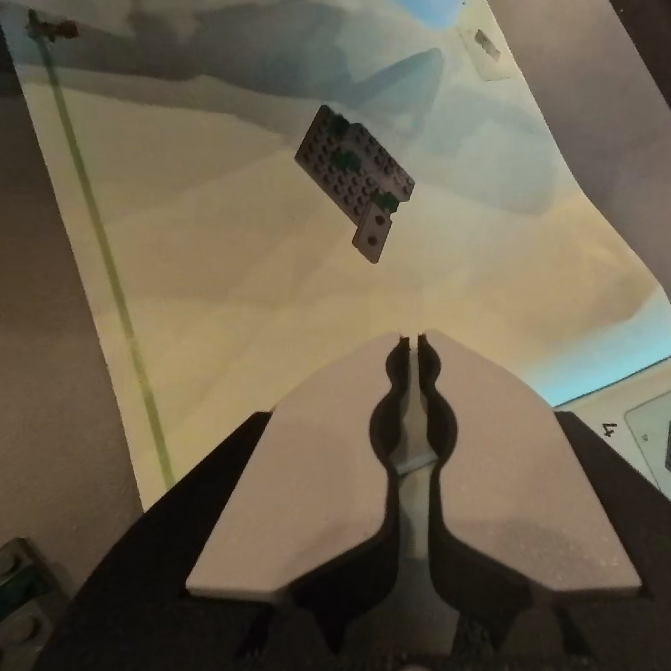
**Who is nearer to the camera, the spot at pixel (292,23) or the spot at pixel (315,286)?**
spot at pixel (315,286)

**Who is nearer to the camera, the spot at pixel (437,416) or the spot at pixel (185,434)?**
spot at pixel (437,416)

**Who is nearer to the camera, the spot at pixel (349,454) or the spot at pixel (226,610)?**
spot at pixel (226,610)

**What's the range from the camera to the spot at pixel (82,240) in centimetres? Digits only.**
15.6

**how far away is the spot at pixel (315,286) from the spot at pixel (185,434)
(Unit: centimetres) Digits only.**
5.9

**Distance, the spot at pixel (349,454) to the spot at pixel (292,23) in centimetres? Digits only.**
17.5

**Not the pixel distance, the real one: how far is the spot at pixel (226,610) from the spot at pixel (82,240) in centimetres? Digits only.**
12.7

